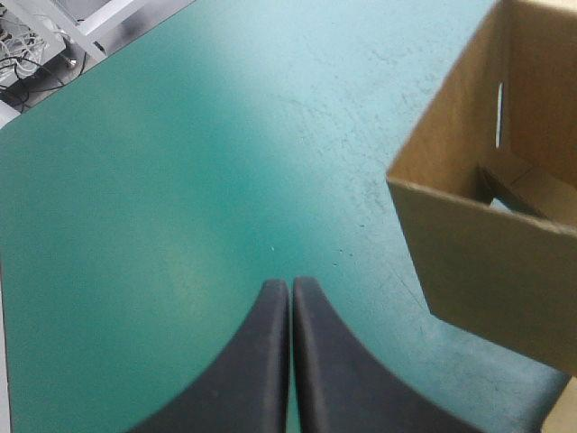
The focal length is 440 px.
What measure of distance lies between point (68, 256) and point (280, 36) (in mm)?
357

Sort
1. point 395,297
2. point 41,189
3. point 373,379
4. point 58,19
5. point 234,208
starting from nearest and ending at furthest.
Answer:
point 373,379 → point 395,297 → point 234,208 → point 41,189 → point 58,19

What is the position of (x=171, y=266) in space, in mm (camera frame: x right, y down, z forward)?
(-116, 74, 458)

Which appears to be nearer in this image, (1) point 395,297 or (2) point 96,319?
(1) point 395,297

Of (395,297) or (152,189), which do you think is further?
(152,189)

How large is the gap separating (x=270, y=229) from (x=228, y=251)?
0.158 feet

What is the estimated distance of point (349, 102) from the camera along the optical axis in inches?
18.33

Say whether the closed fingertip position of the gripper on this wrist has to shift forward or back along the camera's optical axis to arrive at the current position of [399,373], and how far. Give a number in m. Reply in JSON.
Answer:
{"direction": "forward", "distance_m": 0.225}

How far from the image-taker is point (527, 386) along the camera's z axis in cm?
31.4

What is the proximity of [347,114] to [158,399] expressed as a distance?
1.070ft

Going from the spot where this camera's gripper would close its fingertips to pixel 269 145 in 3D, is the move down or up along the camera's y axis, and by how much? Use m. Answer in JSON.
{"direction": "up", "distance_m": 0.084}

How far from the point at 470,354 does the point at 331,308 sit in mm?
284

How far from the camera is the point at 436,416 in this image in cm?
6.1

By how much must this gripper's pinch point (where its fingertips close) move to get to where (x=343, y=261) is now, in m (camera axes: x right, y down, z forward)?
(0.050, 0.028, 0.277)

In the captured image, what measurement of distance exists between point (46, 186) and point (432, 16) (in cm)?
50.2

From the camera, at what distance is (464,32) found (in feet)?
1.48

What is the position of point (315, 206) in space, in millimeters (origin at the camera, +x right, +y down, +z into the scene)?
(30, 11, 429)

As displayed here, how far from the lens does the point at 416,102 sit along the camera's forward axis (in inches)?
17.22

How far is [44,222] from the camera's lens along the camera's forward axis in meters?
0.55

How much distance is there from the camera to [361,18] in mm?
506

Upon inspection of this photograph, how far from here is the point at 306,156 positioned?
45.6cm

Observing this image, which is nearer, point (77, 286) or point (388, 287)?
point (388, 287)

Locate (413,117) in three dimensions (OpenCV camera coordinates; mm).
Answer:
(124, -74, 432)

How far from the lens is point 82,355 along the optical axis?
451mm

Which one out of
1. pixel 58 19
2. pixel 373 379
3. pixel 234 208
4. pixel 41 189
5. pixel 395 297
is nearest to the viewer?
pixel 373 379

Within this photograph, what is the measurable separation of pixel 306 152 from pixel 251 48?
175mm

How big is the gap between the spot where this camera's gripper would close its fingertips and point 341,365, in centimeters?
4.5
